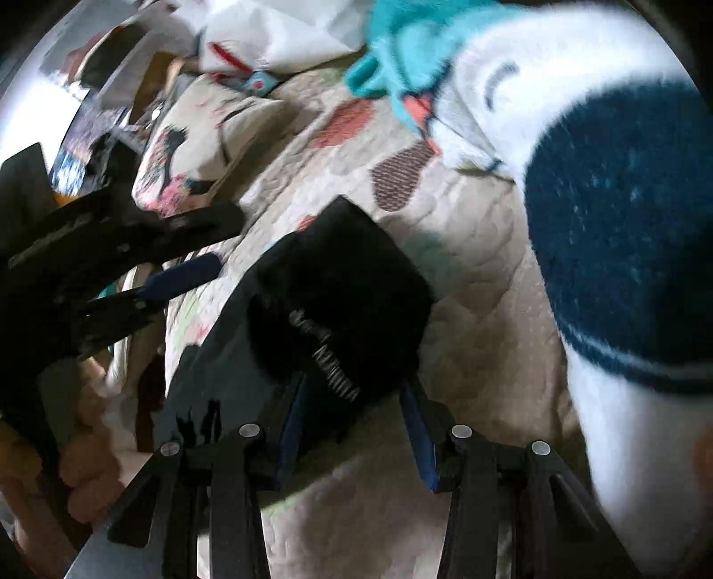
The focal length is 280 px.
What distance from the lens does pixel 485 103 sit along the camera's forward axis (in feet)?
0.32

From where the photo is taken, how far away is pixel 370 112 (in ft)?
0.93

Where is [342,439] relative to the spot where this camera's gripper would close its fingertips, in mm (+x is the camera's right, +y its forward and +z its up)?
(-8, 19, -42)

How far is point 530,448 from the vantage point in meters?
0.06

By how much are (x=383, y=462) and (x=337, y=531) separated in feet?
0.18

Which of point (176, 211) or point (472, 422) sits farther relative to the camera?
point (176, 211)

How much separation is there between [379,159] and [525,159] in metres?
0.18

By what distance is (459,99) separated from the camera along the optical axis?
11.7 cm

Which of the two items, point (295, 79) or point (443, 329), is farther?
point (295, 79)

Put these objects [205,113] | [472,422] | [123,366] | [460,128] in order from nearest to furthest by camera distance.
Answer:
[472,422] → [460,128] → [205,113] → [123,366]

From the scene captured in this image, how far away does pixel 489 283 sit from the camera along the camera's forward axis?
13.5 centimetres

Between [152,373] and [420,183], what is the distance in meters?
1.49

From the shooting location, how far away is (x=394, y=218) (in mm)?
201

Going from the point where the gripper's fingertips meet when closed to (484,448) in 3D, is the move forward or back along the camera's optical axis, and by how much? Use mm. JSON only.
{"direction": "back", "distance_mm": 62}

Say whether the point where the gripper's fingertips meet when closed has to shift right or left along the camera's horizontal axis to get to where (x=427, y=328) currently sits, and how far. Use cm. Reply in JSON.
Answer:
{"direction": "right", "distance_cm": 4.0}

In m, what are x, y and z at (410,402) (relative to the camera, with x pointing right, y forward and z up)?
(0.022, 0.097, -0.036)

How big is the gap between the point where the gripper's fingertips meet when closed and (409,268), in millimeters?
68

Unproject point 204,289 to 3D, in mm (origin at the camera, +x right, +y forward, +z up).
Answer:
(-228, 376, 26)

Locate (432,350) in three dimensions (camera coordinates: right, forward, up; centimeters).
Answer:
(4.3, 14.2, -2.4)

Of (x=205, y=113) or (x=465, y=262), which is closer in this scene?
(x=465, y=262)

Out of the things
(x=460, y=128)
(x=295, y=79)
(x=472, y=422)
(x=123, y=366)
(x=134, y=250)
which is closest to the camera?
(x=134, y=250)

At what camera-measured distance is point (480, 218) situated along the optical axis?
0.504ft

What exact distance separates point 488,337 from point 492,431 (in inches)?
1.80

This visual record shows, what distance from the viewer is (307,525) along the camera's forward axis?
0.13 metres

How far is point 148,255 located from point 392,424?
0.14 meters

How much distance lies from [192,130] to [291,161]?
25.6 cm

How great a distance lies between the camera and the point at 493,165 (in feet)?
0.45
